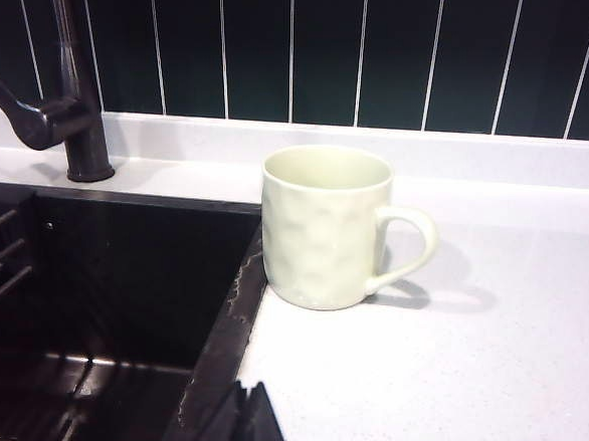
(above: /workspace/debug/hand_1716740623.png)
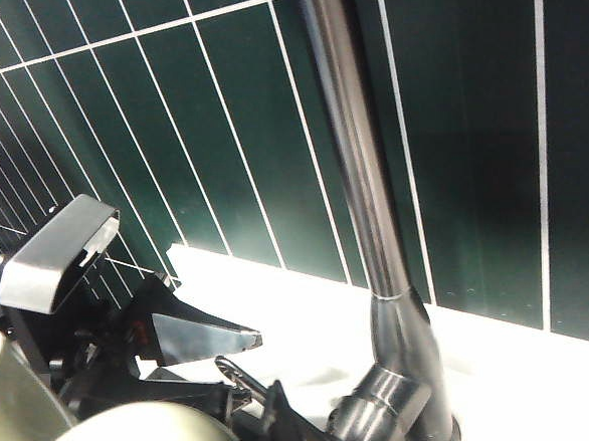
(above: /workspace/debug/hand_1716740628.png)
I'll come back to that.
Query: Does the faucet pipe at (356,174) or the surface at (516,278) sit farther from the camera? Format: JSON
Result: {"estimate": "surface at (516,278)"}
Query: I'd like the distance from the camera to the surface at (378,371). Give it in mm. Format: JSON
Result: {"estimate_mm": 278}
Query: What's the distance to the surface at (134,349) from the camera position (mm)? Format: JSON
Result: {"estimate_mm": 297}
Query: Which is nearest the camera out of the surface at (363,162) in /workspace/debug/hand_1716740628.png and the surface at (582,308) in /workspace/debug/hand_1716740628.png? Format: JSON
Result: {"estimate": "surface at (363,162) in /workspace/debug/hand_1716740628.png"}
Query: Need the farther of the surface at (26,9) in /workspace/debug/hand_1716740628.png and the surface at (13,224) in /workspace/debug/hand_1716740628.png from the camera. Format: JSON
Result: {"estimate": "surface at (13,224) in /workspace/debug/hand_1716740628.png"}
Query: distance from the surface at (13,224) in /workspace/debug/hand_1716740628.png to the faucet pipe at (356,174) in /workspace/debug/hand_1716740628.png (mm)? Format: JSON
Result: {"estimate_mm": 895}
